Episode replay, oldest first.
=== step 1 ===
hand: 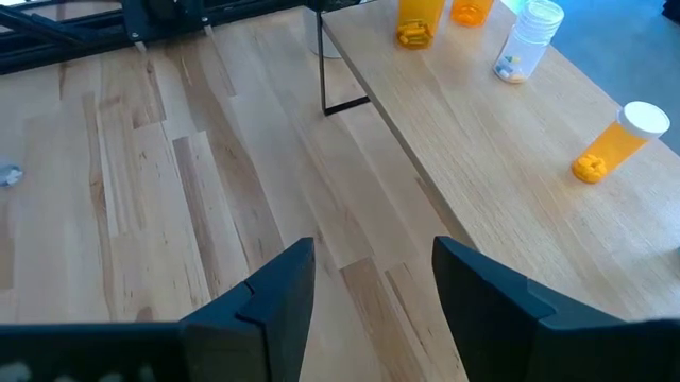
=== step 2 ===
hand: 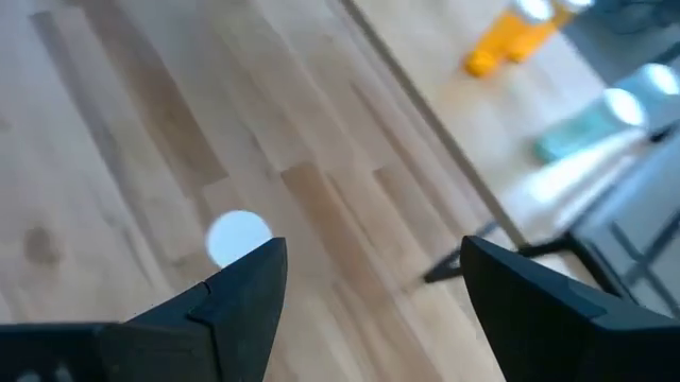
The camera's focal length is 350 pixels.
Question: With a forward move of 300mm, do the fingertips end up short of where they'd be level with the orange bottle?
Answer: No

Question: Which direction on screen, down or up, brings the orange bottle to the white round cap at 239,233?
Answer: Down

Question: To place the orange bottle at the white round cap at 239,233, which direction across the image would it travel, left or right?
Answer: Left

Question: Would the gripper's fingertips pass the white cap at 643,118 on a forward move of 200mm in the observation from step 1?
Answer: Yes

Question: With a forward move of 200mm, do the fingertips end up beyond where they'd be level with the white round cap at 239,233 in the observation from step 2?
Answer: Yes

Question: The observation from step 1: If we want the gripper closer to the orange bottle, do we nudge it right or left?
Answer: Right

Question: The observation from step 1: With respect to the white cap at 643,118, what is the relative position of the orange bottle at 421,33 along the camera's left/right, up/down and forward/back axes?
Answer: 112mm to the left; 106mm up; 116mm forward

